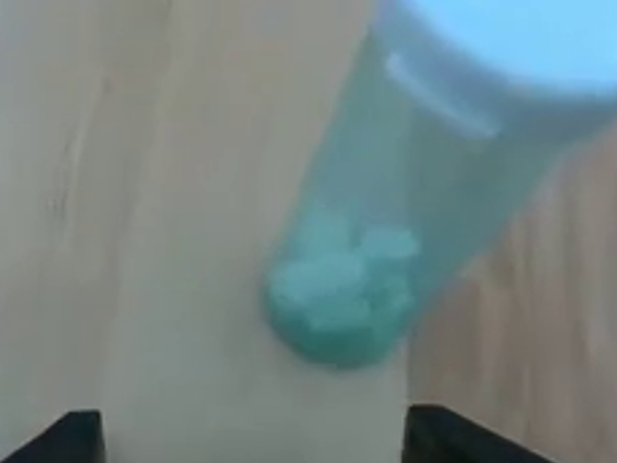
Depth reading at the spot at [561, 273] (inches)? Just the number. 5.7
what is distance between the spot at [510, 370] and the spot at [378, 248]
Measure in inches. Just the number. 1.7
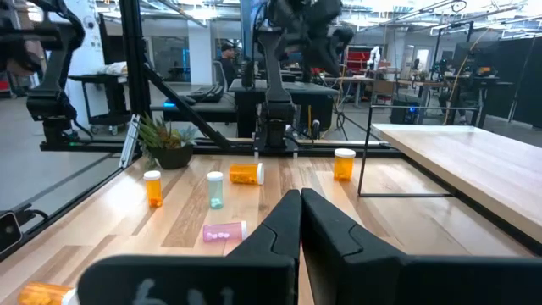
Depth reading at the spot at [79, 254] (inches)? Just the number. 15.2
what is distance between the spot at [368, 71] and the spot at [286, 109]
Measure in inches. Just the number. 145.4
